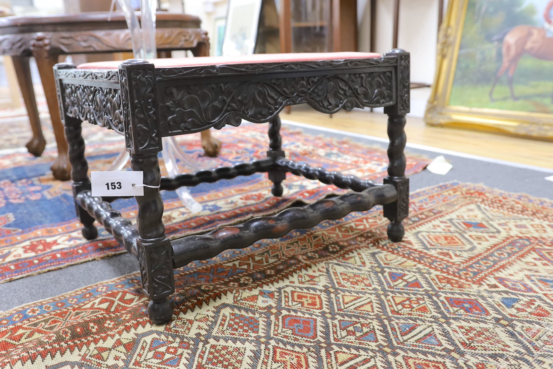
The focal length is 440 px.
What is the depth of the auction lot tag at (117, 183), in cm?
113.9
